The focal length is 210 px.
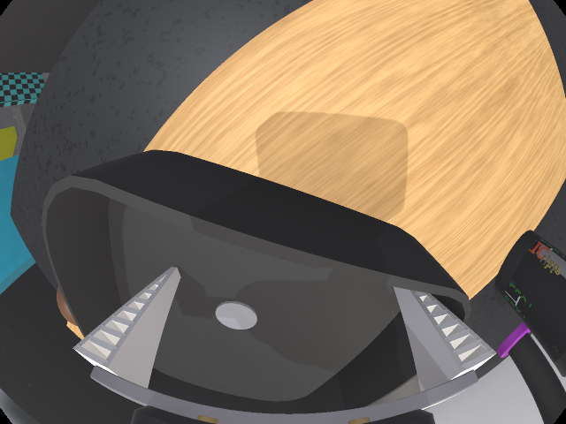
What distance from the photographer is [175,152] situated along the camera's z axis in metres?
0.077

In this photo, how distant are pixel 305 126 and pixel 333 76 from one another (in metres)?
0.023

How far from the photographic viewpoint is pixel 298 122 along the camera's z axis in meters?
0.075

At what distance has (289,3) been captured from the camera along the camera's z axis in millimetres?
56

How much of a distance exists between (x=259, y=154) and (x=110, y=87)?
0.084 meters

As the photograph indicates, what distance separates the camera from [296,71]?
67 mm

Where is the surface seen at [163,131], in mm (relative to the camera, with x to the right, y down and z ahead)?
(-50, -34, 75)

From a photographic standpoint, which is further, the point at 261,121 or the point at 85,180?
the point at 261,121

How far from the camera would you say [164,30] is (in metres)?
0.058

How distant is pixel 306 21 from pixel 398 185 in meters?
0.078

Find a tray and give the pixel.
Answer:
(295, 306)

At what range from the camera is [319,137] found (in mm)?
77

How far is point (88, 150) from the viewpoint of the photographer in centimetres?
7.7

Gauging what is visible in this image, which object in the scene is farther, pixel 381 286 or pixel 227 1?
pixel 381 286

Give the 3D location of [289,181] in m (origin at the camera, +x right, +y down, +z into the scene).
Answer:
(0.003, -0.012, 0.084)

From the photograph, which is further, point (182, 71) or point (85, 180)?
point (182, 71)

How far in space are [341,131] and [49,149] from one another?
0.570 feet

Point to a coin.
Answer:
(236, 314)

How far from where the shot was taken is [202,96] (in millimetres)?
71
